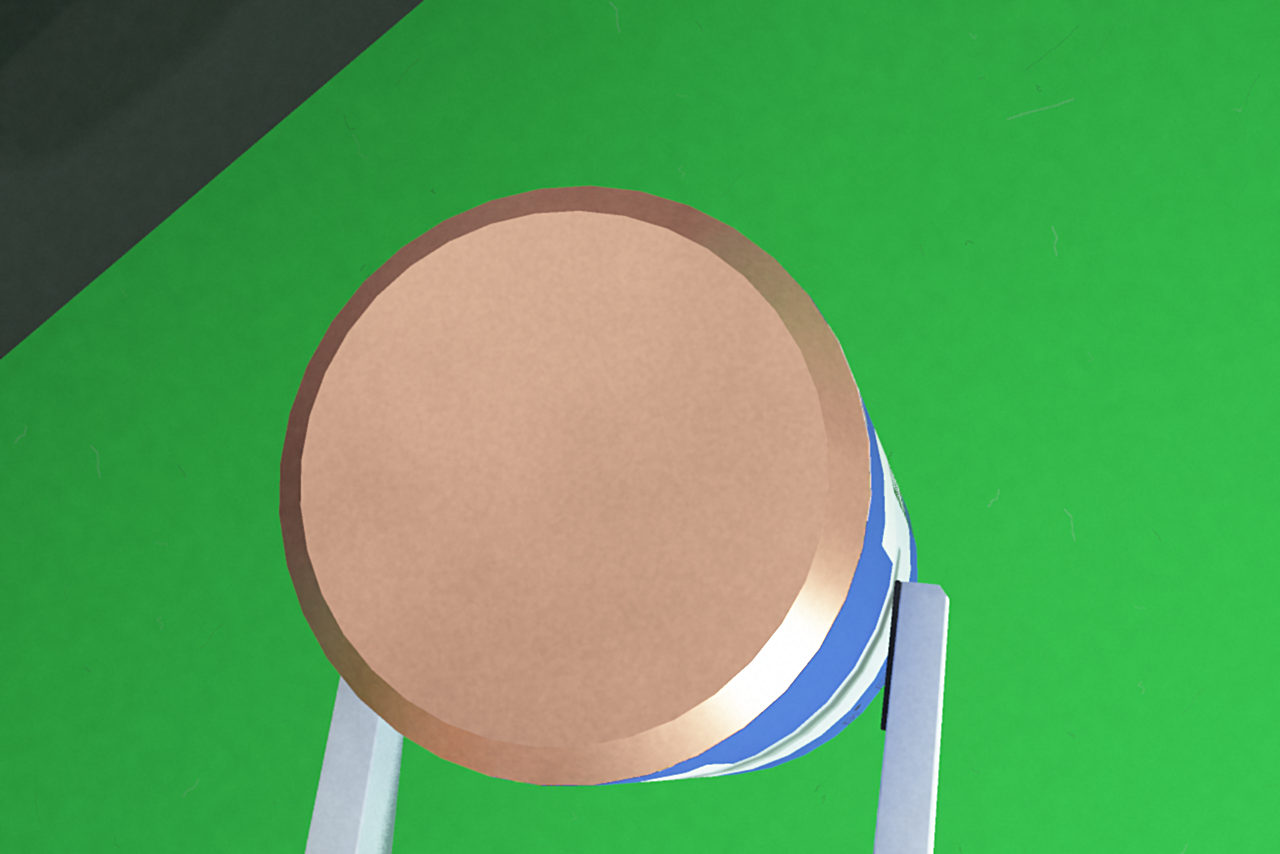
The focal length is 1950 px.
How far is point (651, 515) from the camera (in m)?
0.206
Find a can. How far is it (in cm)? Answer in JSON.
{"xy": [593, 498], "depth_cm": 20.8}
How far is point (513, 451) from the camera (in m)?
0.210
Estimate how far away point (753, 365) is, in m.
0.207
